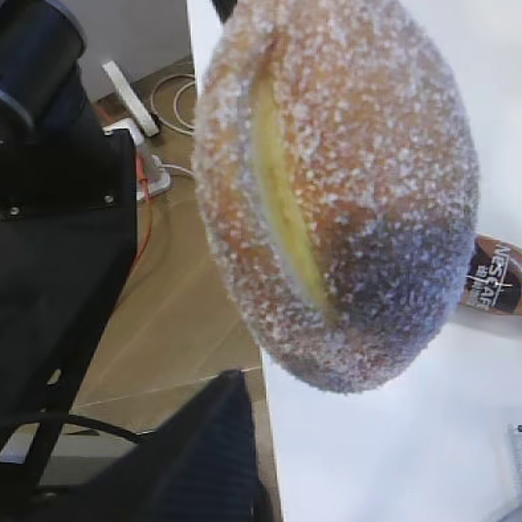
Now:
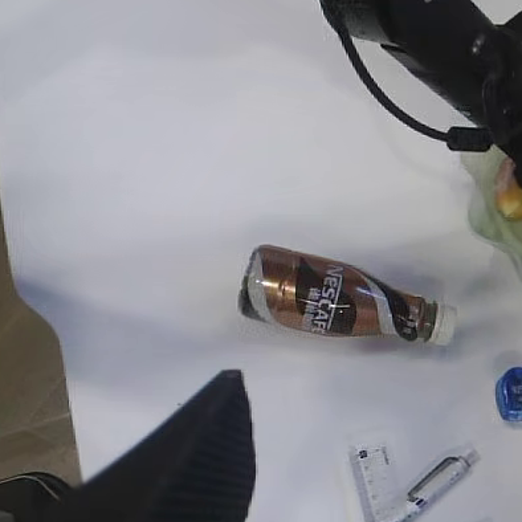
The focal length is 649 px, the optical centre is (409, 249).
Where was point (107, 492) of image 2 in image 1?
on the gripper
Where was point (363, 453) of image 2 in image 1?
[521, 428]
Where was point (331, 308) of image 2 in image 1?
[497, 286]
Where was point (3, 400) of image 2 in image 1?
[174, 353]
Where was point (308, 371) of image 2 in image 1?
[470, 345]
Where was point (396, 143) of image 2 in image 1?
out of view
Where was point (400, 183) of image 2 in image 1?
out of view
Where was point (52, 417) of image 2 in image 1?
[214, 373]
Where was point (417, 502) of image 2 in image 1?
out of view
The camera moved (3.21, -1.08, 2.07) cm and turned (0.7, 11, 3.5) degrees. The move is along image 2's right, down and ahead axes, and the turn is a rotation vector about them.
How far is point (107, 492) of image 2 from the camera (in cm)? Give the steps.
Match in image 1: it moves with the camera, so can't triangulate
Depth by eye: about 7.6 cm
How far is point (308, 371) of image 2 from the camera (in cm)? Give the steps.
Match in image 1: (470, 345)
Lens distortion: small
Corrected for the turn = (470, 345) rotated by (-0.7, -11, -3.5) degrees = (351, 353)
Shift in x = 351 - 308 = 43 px
Pixels from centre = 351 - 409 = -58 px
Depth = (focal length * move right - pixels from centre * move ahead) / shift = (649 * 3.21 - (-58) * 2.07) / 43 = (2083.29 - (-120.06)) / 43 = 2203.35 / 43 = 51.2 cm
